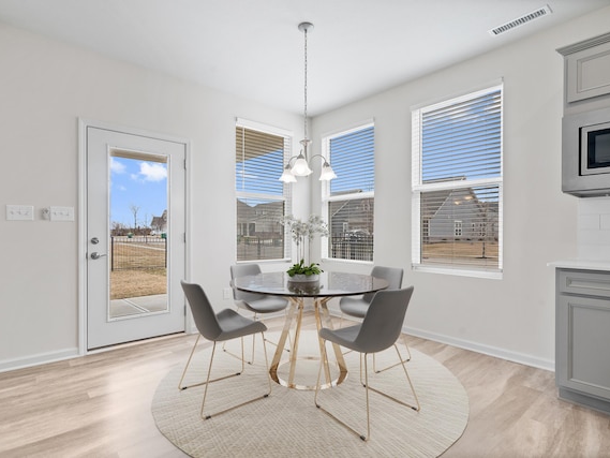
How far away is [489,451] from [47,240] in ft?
12.1

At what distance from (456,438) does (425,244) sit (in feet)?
7.54

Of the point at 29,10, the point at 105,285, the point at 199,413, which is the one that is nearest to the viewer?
the point at 199,413

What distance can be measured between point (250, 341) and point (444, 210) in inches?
99.7

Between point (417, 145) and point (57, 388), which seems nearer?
point (57, 388)

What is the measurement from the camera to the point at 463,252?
361 cm

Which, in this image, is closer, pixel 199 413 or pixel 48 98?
pixel 199 413

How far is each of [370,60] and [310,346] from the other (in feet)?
9.82

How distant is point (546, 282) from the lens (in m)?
2.99

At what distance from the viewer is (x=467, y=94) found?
354 centimetres

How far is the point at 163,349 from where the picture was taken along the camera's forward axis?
3.39 metres

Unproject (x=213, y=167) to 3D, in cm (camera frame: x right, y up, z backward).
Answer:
(-112, 75, -417)

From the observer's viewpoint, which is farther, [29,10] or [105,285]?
[105,285]

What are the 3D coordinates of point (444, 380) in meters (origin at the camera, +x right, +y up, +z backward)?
(1.10, -1.19, -2.72)

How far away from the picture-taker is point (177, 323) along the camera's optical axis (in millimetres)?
3871

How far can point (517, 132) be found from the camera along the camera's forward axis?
10.4 ft

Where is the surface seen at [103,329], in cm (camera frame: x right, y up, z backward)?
(-202, -101, -337)

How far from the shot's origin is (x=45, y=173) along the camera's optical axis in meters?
3.03

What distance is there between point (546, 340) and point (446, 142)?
211cm

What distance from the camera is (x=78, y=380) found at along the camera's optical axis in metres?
2.69

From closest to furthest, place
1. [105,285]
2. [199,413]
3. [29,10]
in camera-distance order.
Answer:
[199,413] → [29,10] → [105,285]

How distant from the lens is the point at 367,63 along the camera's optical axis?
358cm

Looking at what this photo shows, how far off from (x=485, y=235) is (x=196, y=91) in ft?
11.7
